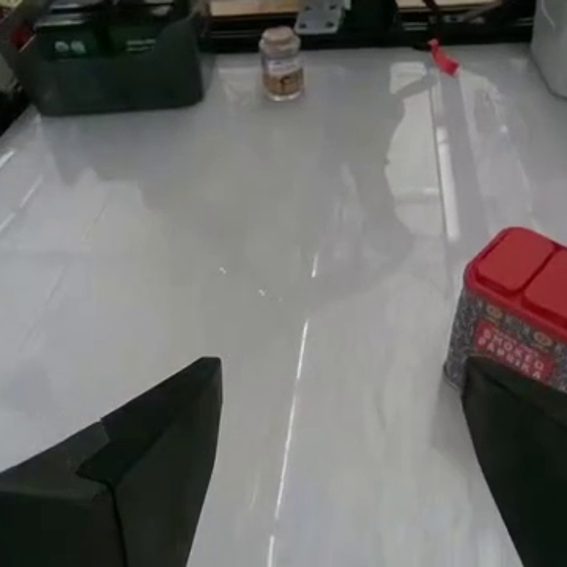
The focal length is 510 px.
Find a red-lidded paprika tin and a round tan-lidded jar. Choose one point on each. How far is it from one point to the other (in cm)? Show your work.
Red-lidded paprika tin: pixel (550, 306), depth ~ 20.4 cm
Round tan-lidded jar: pixel (281, 41), depth ~ 47.6 cm
Difference across the image ~ 26.5 cm
Depth difference = 47.6 - 20.4 = 27.2 cm
Total distance = sqrt(difference across the image**2 + depth difference**2) = sqrt(26.5**2 + 27.2**2) = 38.0 cm
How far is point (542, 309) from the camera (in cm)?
20.5
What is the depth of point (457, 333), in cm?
25.1
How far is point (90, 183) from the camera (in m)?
0.442
